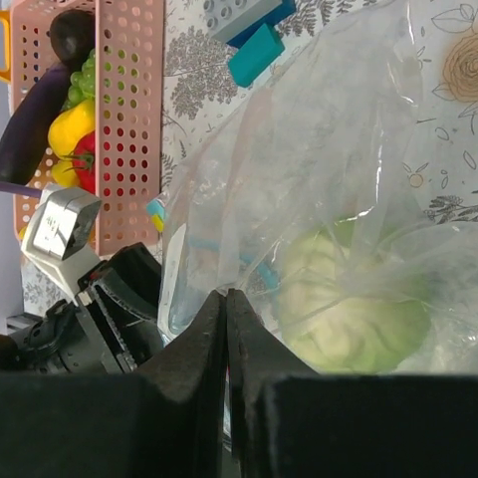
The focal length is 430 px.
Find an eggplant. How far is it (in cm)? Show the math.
Pixel: (22, 146)
Edges: (12, 115), (48, 129)
Size in the image = sqrt((48 - 12)^2 + (129 - 115)^2) = 39 px
Physical size: about 4.3 cm
Depth = focal length * physical size / size in the image = 430 * 4.3 / 39 = 47.4 cm
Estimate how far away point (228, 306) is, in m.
0.125
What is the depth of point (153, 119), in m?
0.457
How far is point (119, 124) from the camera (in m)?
0.424
